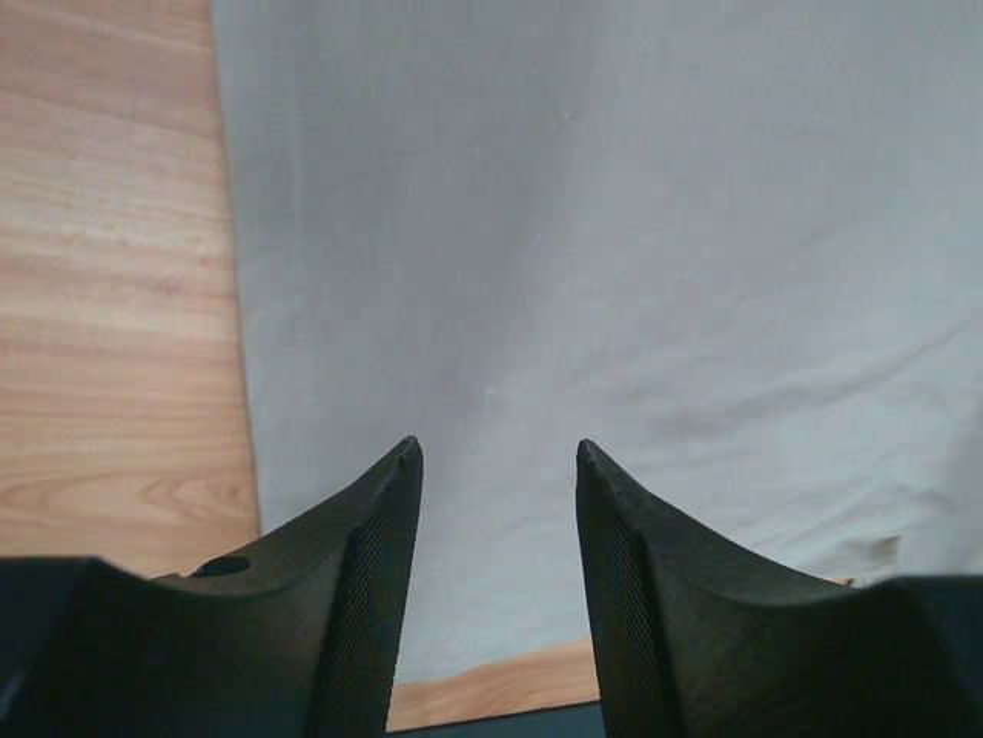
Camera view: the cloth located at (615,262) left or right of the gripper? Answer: Right.
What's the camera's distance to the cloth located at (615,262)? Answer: 239 millimetres.
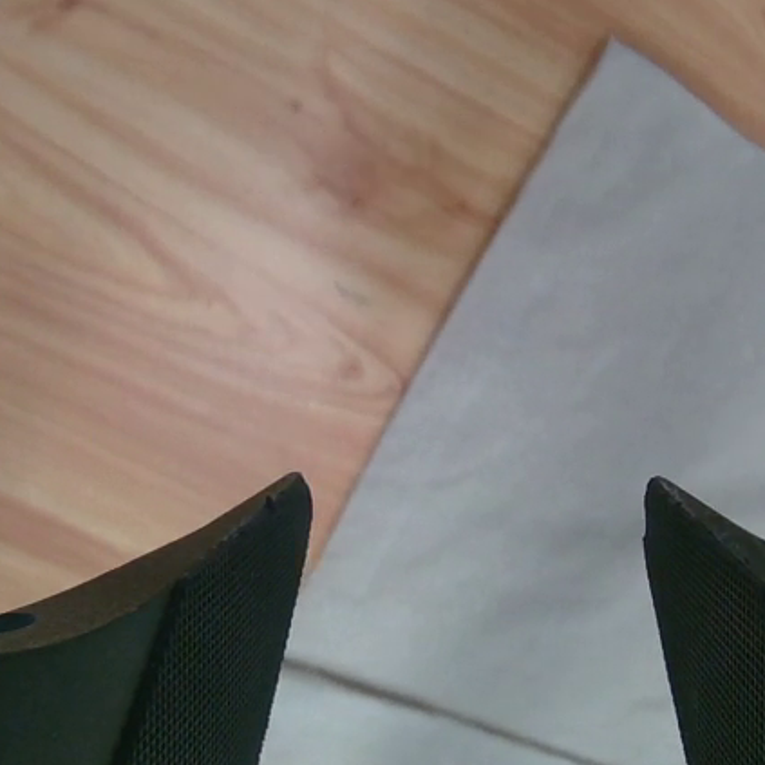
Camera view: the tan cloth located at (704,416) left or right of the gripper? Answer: Right.
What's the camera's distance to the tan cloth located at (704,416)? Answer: 262 millimetres.
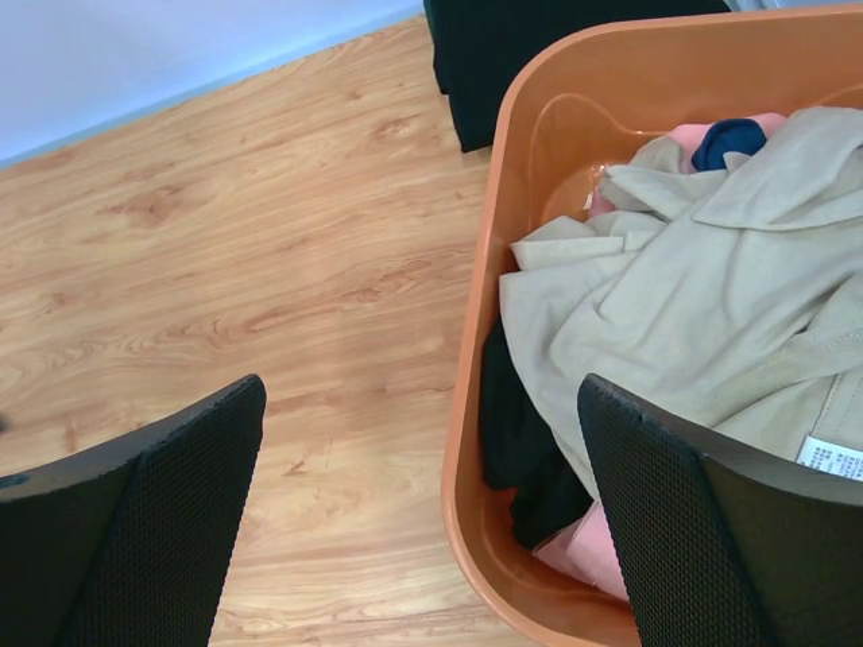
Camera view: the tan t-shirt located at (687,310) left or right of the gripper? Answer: Right.
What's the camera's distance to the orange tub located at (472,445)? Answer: 305 millimetres.
